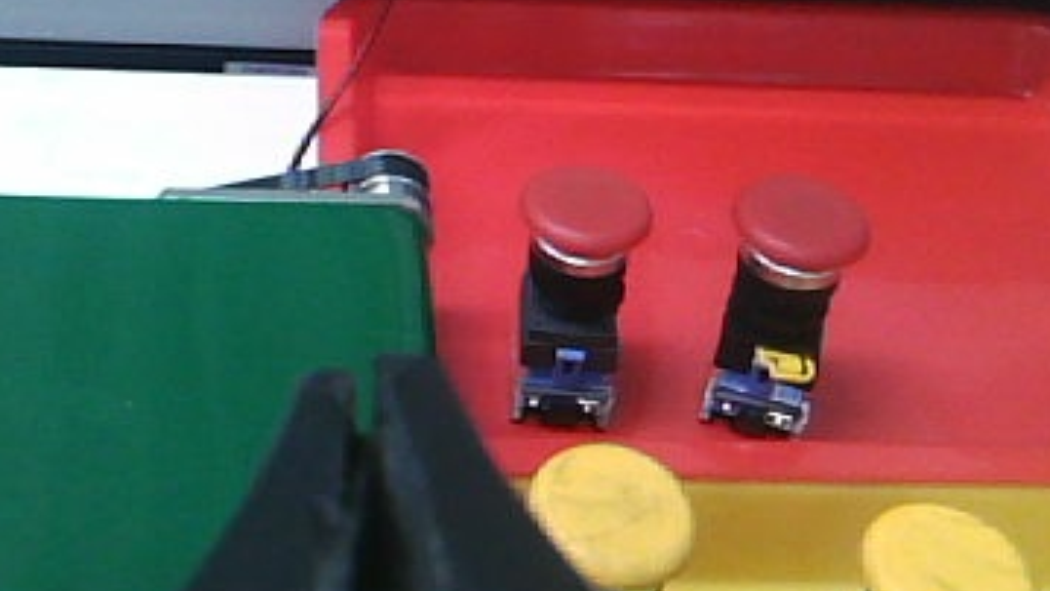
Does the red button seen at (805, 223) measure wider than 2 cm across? Yep.
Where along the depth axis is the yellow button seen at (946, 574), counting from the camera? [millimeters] About 317 mm.
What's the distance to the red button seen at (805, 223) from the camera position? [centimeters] About 41.1 cm.
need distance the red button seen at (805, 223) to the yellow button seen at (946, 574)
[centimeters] About 11.5 cm.
